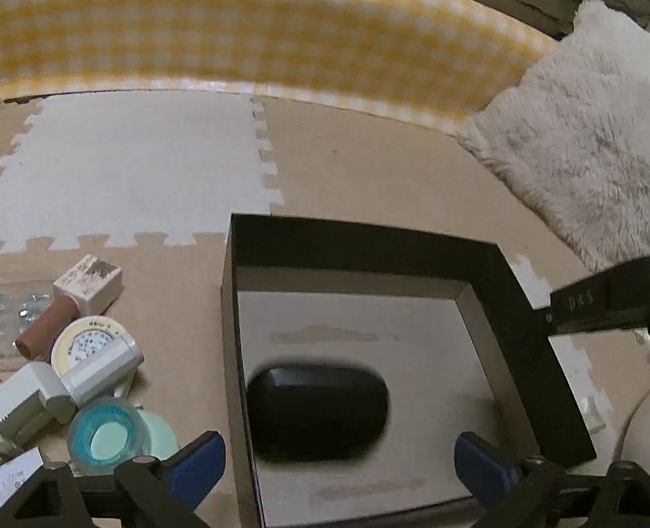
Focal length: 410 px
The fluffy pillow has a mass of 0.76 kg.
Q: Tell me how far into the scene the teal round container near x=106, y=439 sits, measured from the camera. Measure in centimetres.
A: 17 cm
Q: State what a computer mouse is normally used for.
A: Moving a computer's cursor and clicking
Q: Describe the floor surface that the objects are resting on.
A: The objects are on a floor of beige and white interlocking mats.
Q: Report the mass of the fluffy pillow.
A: The mass of the fluffy pillow is 0.76 kg.
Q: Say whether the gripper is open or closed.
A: The gripper is open, with its two fingers spread wide apart.
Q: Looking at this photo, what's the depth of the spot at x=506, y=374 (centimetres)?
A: 27 cm
